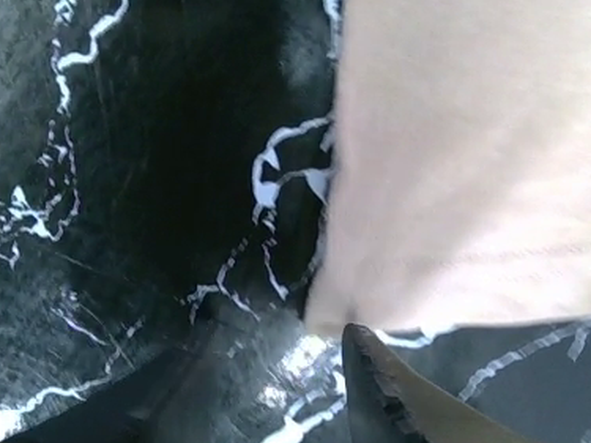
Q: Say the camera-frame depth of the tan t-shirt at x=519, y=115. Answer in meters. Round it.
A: 0.14 m.
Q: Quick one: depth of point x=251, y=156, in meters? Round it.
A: 0.13 m.
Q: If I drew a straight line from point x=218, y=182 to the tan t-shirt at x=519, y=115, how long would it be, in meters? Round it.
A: 0.07 m.
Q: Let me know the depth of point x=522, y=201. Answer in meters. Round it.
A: 0.15 m.
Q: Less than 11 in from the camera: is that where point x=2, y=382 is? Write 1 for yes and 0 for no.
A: 1
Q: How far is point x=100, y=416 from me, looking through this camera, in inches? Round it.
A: 3 in.
